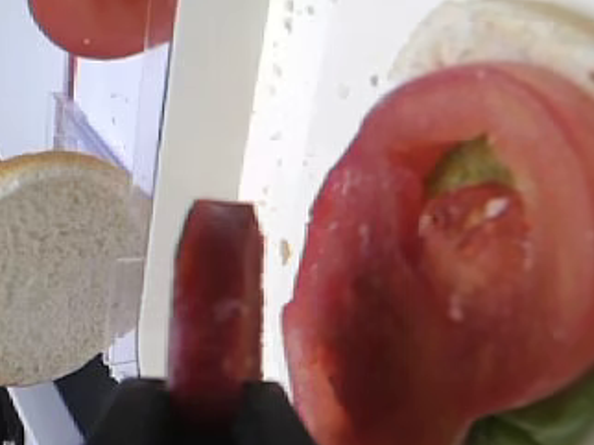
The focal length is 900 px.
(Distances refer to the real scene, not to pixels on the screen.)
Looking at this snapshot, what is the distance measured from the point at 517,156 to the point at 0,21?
48.8 centimetres

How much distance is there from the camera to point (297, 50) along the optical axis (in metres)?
0.24

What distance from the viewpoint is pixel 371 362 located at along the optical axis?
0.536 feet

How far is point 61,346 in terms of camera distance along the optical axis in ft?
1.03

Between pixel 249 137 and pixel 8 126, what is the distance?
0.34 m

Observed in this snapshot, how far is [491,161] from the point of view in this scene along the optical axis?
0.497 feet

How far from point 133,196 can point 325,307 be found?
0.12 meters

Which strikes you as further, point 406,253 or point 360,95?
point 360,95

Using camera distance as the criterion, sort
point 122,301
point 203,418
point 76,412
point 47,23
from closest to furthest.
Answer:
1. point 203,418
2. point 47,23
3. point 122,301
4. point 76,412

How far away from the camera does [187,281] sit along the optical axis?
0.11 m

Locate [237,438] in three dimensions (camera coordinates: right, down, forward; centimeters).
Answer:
(-0.7, 2.5, 10.3)

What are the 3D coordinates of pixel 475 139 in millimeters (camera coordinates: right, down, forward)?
(27, -13, 142)

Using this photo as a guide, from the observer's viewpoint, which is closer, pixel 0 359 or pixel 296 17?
pixel 296 17

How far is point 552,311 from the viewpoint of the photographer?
0.414ft

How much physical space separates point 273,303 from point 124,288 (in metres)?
0.06

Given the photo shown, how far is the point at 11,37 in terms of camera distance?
531mm

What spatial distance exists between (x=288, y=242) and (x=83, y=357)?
0.378ft

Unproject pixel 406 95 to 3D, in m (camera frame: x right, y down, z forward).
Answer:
(0.018, -0.021, 0.154)

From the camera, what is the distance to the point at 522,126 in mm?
132

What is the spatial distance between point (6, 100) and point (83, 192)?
29.7 cm

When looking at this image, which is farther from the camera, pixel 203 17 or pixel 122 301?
pixel 122 301

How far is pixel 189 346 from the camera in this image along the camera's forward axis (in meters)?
0.11

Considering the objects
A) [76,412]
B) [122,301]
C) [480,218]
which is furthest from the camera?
[76,412]
